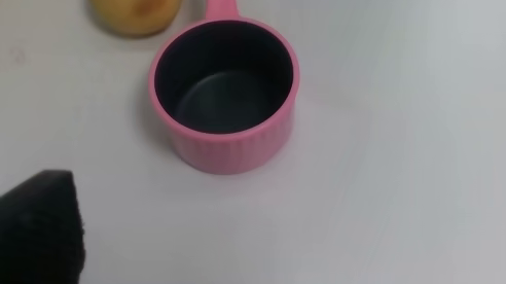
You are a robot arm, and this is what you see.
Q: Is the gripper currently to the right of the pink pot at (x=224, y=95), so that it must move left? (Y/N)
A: Y
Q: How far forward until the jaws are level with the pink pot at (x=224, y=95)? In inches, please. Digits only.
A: 9.4
